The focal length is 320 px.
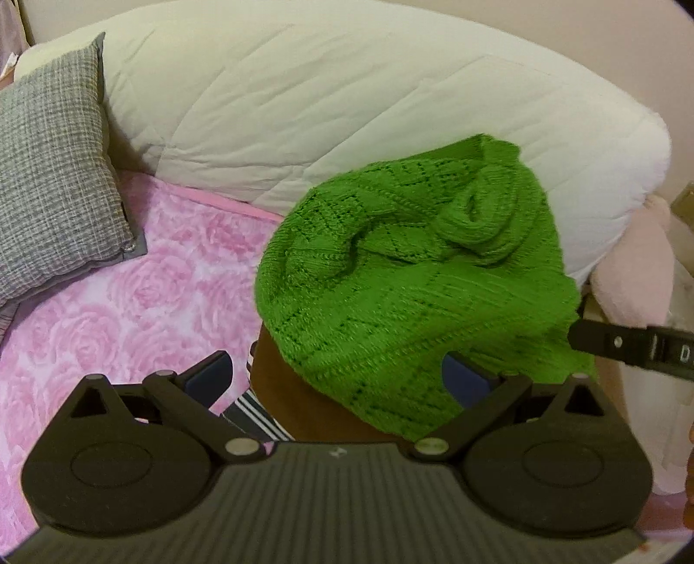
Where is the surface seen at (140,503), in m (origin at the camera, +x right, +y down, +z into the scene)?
(-0.034, 0.039, 0.037)

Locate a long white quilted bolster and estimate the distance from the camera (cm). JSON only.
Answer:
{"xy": [347, 100], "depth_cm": 28.6}

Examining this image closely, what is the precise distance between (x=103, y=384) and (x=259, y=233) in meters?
0.336

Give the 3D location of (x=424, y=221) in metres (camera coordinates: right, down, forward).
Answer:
(0.069, -0.044, 0.248)

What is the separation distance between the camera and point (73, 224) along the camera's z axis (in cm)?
33.6

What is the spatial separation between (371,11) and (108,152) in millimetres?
488

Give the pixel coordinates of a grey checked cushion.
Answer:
(48, 187)

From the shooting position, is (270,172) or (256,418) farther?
(270,172)

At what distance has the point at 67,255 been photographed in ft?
1.109

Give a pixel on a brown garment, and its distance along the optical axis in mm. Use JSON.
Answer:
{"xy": [299, 404], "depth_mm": 208}

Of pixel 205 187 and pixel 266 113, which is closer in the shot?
pixel 266 113

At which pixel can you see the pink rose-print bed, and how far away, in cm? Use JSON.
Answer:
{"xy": [130, 304], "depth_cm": 35.2}

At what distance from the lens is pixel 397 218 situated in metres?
0.250

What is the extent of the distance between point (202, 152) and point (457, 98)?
31.5 cm

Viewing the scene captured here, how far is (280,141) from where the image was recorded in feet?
1.085

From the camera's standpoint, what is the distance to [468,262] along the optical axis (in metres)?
0.242

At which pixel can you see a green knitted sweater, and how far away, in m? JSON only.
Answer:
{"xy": [417, 269], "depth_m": 0.231}

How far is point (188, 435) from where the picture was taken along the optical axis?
0.211 feet

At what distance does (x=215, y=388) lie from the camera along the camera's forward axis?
0.369 feet

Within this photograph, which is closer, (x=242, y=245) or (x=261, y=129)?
(x=261, y=129)

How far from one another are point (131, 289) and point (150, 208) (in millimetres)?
136

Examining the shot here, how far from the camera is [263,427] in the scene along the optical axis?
0.902ft
